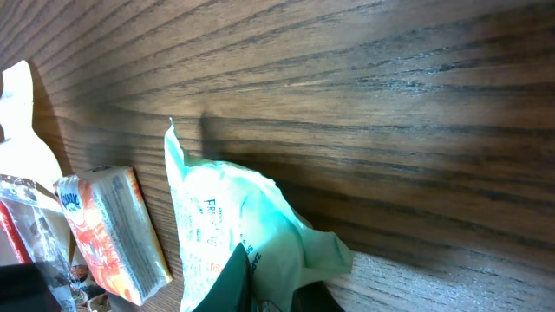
Work out how far the gripper fingertips are from the packet near x=99, y=191. Reply in plain English.
10.0 cm away.
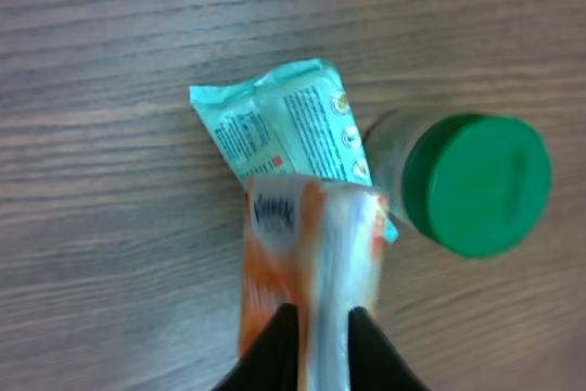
Work out how far the gripper fingertips are from the green lid. Reply in plain English.
9.7 cm away.
